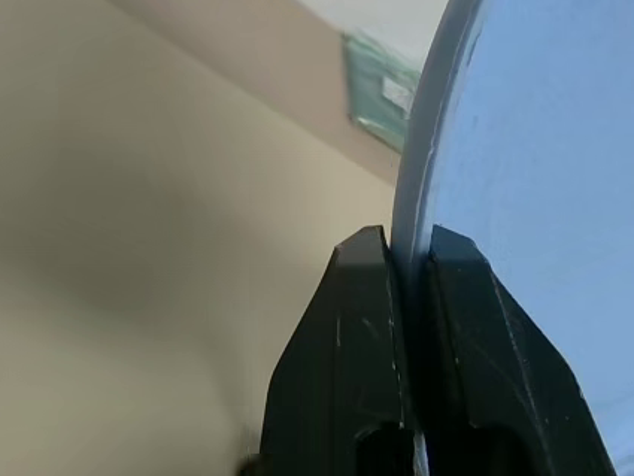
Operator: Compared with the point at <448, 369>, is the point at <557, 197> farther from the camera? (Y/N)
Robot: Y.
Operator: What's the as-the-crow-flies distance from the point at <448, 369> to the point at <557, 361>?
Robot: 0.013 m.
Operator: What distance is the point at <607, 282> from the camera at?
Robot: 0.148 m.
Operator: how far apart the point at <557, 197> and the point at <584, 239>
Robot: 0.016 m.
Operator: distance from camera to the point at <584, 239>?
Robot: 0.136 m.
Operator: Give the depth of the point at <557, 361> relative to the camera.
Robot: 0.067 m.
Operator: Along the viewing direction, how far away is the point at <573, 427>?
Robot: 0.062 m.
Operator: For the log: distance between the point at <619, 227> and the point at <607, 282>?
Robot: 0.015 m.
